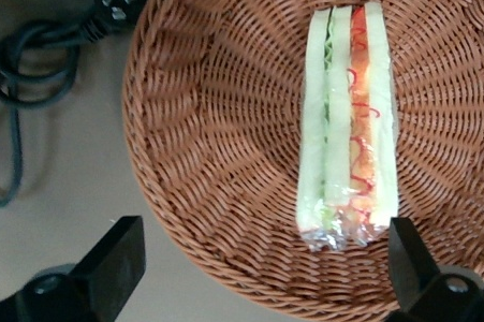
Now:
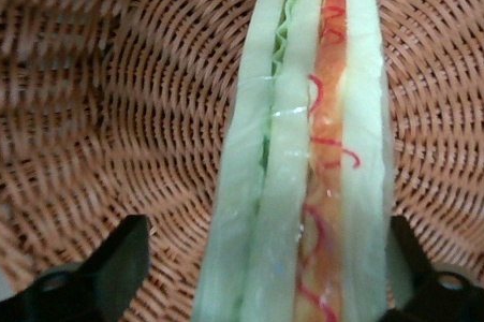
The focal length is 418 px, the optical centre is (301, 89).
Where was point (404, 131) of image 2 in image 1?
[403, 105]
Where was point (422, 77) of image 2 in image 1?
[413, 71]
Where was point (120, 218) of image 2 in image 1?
[212, 171]
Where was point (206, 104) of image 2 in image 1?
[273, 92]
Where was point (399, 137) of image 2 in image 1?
[400, 110]
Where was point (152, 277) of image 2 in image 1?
[234, 211]
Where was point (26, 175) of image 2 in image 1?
[160, 139]
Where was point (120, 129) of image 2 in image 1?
[213, 110]
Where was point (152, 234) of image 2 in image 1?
[233, 183]
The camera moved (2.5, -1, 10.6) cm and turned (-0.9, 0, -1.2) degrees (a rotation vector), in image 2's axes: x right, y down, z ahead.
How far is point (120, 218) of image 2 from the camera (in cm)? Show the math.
Match in image 1: (212, 171)
Lens distortion: small
With the camera's turn undone = (212, 171) rotated by (0.9, 0, 1.2) degrees = (211, 162)
Parallax in x = 211 - 120 = 91 px
Pixels from centre = 211 - 301 = -90 px
Depth = (focal length * move right - pixels from centre * move ahead) / parallax = (418 * 2.5 - (-90) * 10.6) / 91 = (1045 - (-954)) / 91 = 1999 / 91 = 22.0 cm
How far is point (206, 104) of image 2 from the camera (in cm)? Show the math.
Match in image 1: (273, 92)
Lens distortion: small
With the camera's turn undone = (273, 92) rotated by (0.9, 0, 1.2) degrees = (273, 85)
Parallax in x = 273 - 206 = 67 px
Pixels from centre = 273 - 301 = -28 px
Depth = (focal length * move right - pixels from centre * move ahead) / parallax = (418 * 2.5 - (-28) * 10.6) / 67 = (1045 - (-296.8)) / 67 = 1341.8 / 67 = 20.0 cm
